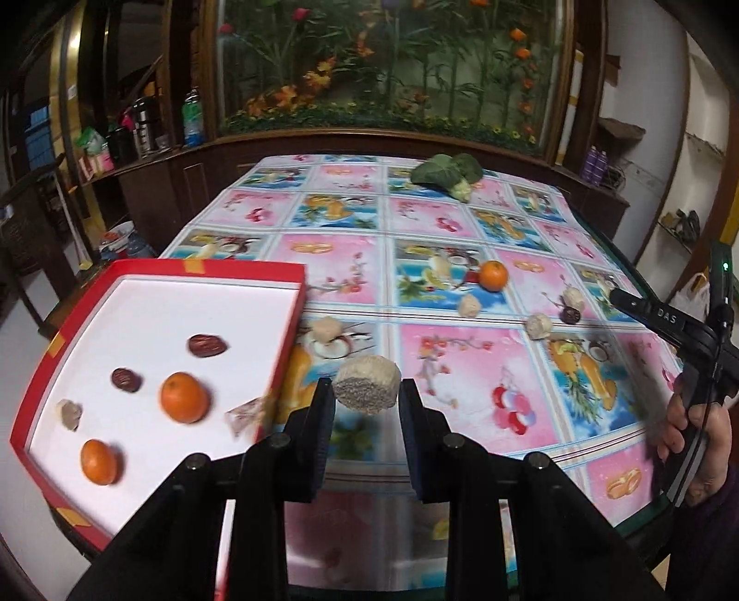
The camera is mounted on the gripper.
Prompt: Checking: how far is point (415, 138) from my camera right now, in centimeters?
Response: 112.5 cm

Prompt: How far apart are point (378, 269) and point (424, 174) in real space, point to point, in centimeters?
Response: 29.9 cm

Prompt: Estimate depth: point (424, 174). Report lengths in centimeters.
Response: 49.6 cm

